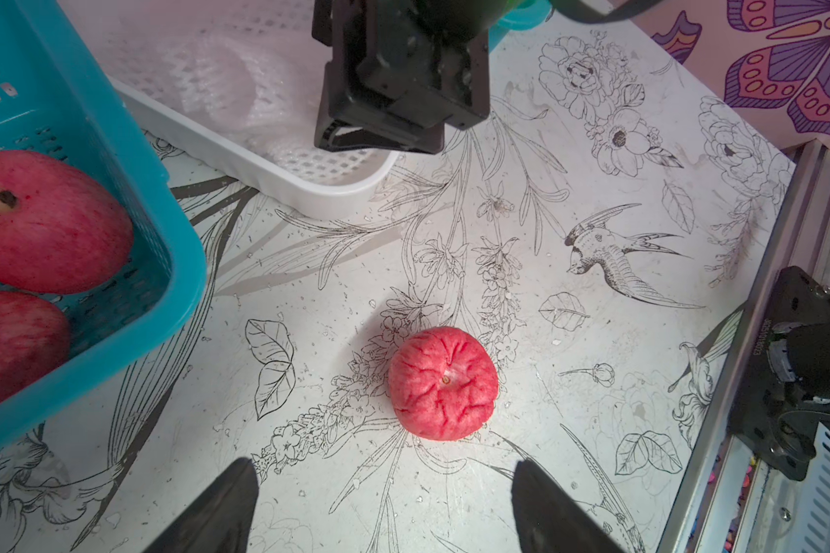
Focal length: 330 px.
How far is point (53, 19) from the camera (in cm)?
16.1
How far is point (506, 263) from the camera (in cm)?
29.8
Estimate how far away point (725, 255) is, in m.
0.351
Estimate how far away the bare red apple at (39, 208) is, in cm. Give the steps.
Real span ≈ 6.7 cm
Opposite edges: (14, 286), (56, 160)
Apparent span = sqrt((56 - 14)^2 + (286 - 160)^2) = 133 px
Distance from the camera = focal length * real span / apparent span = 330 * 6.7 / 133 = 16.6 cm
